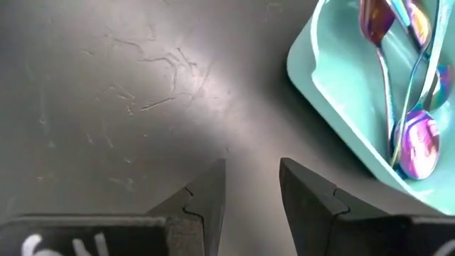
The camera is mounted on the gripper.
Operator: Which way is the iridescent spoon located at (x=417, y=146) from the fingertips, left or right, and how far?
Robot: Probably 169mm right.
